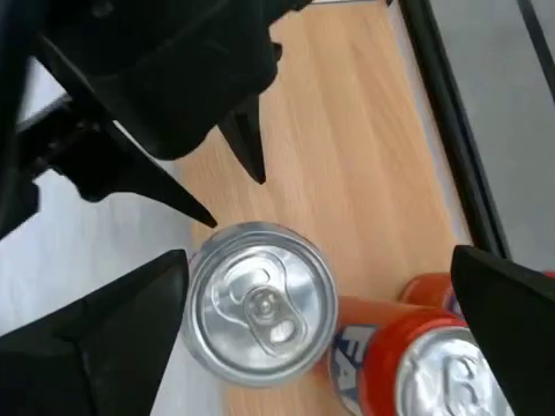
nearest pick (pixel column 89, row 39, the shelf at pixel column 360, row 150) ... Pixel column 89, row 39
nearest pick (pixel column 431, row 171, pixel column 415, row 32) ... Pixel column 431, row 171
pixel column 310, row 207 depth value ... 28.2 centimeters
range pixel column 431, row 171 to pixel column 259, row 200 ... 14.7 centimeters
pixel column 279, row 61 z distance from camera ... 30.4 centimeters
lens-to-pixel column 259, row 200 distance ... 27.7 centimeters
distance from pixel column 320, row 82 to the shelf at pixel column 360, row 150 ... 6.5 centimeters
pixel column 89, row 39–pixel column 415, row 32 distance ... 37.1 centimeters
